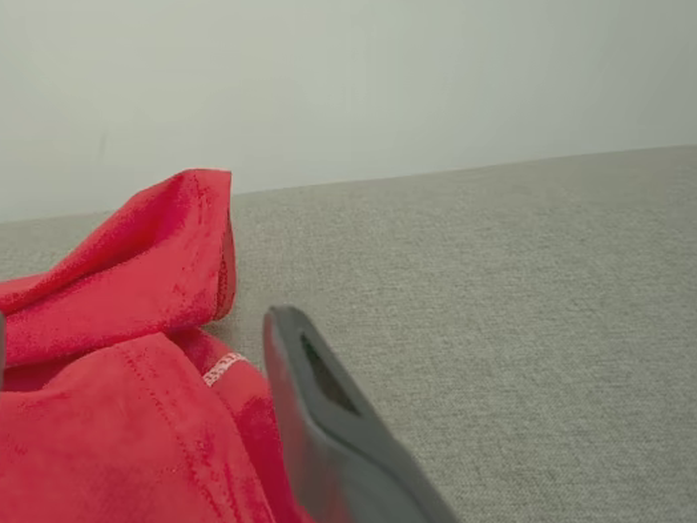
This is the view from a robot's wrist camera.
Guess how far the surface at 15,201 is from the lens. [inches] 23.6 inches.
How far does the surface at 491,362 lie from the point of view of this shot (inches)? 10.8 inches.
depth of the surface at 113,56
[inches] 22.2 inches.
